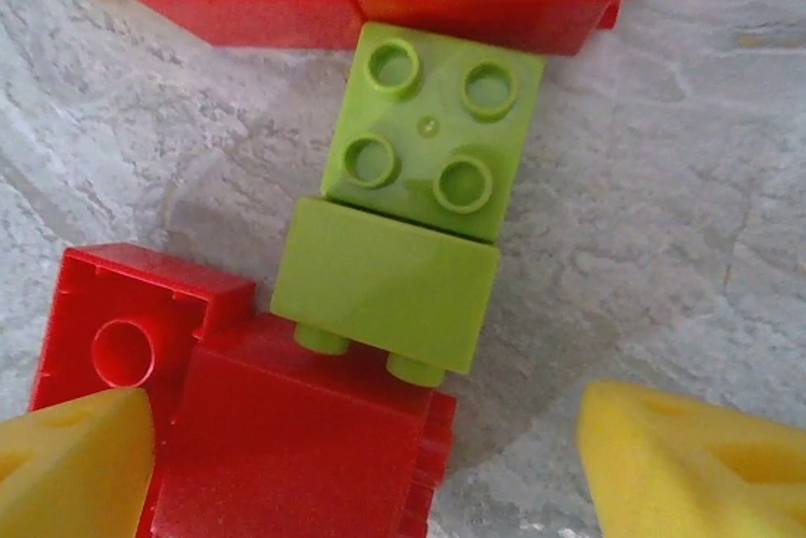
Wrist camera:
(1) how far up or down should you move the gripper, in its own frame, to line up on the long red lego located at [304, 448]?
Solution: 1 mm down
(2) Where is the long red lego located at [304, 448] left-right relative to the gripper fingers, and how far?
Solution: 10 mm to the left
